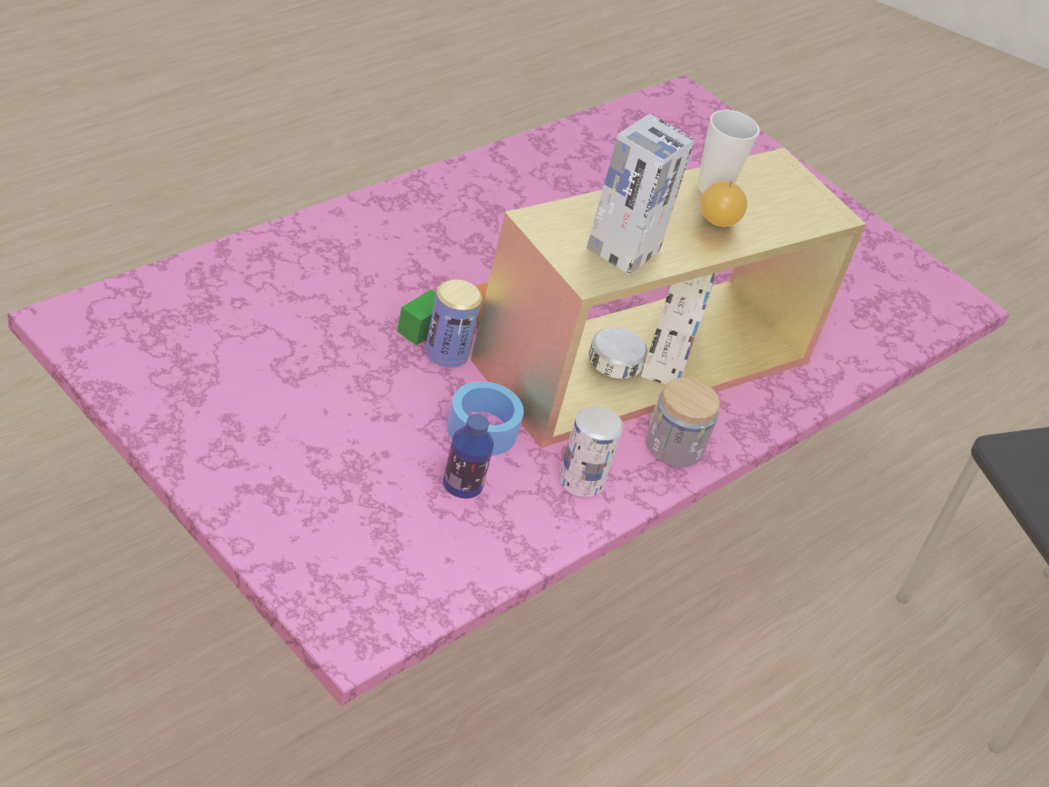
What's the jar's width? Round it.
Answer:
0.1 m
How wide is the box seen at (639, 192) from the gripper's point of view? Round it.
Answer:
0.1 m
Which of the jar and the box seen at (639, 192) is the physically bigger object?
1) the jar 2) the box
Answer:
2
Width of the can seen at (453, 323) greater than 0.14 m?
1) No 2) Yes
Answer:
1
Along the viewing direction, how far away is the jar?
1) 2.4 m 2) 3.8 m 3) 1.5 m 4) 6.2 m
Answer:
1
